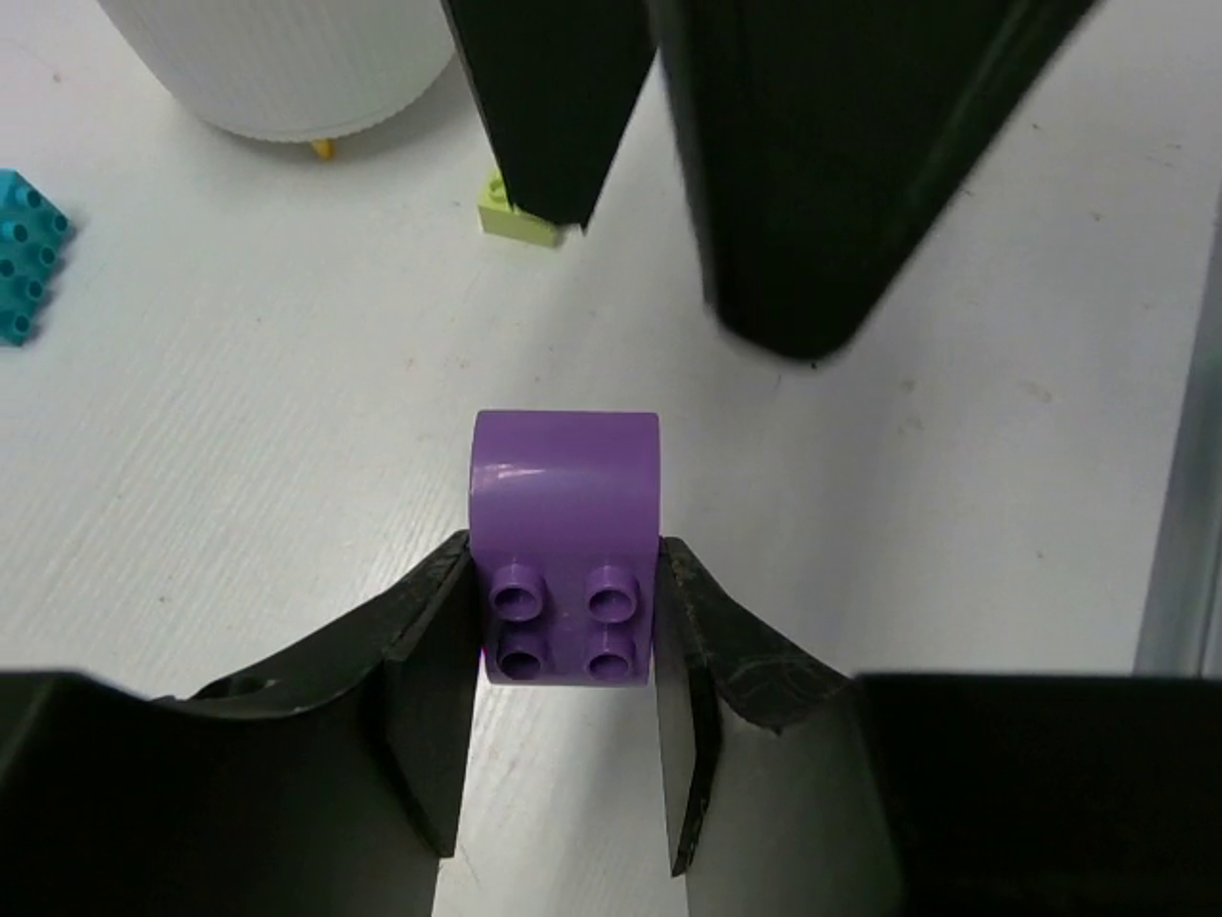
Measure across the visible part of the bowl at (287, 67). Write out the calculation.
Actual size: about 11.2 cm
Opposite edges: (153, 72), (440, 72)
Apparent size = 440 - 153 = 287 px
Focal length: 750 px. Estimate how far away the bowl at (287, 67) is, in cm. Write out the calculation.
Depth = focal length * actual size / apparent size = 750 * 11.2 / 287 = 29.3 cm
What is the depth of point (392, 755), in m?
0.082
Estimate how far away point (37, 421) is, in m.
0.298
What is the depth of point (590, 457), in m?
0.125
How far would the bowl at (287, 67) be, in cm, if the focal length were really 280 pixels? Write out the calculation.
Depth = focal length * actual size / apparent size = 280 * 11.2 / 287 = 10.9 cm
